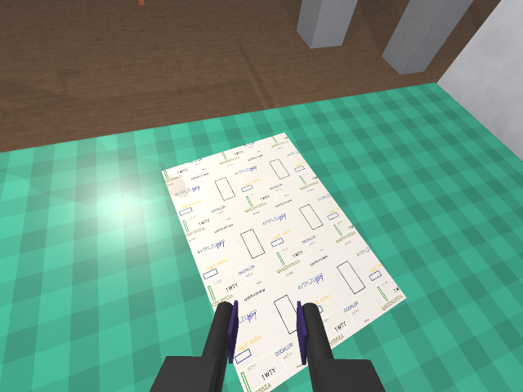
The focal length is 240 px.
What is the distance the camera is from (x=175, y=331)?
0.815ft

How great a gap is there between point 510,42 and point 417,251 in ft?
1.430

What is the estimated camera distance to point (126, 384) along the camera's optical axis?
22.3 centimetres

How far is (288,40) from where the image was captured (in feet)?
7.081

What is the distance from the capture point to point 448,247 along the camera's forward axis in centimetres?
32.8

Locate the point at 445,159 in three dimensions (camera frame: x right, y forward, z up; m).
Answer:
(0.319, 0.415, 0.063)

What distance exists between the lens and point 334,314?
271mm

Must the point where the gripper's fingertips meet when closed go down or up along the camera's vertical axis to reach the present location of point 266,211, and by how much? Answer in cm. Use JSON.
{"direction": "up", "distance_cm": 4.8}

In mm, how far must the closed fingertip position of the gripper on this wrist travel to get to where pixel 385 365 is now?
198

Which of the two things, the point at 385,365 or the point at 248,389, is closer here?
the point at 248,389

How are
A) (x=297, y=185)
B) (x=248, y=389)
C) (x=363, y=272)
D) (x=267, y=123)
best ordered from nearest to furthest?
(x=248, y=389), (x=363, y=272), (x=297, y=185), (x=267, y=123)

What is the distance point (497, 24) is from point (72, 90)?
81.09 inches

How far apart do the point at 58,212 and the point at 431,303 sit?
1.558 ft

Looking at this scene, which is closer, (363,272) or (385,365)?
(385,365)

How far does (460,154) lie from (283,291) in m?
0.405

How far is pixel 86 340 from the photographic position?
0.238 metres

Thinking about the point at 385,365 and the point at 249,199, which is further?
the point at 249,199

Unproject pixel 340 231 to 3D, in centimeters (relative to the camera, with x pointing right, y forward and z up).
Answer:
(10.7, 32.5, -4.8)

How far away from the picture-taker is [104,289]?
0.862ft

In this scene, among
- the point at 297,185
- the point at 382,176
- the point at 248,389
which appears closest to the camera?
the point at 248,389

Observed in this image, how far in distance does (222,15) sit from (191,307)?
2753mm

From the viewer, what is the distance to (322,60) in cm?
203.5

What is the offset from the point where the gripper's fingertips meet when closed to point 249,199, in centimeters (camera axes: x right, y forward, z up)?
(-2.0, 19.5, 6.5)

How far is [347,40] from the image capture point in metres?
2.259

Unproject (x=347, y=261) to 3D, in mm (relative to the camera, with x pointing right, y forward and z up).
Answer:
(110, 304, -84)

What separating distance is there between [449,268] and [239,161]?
1.058 ft
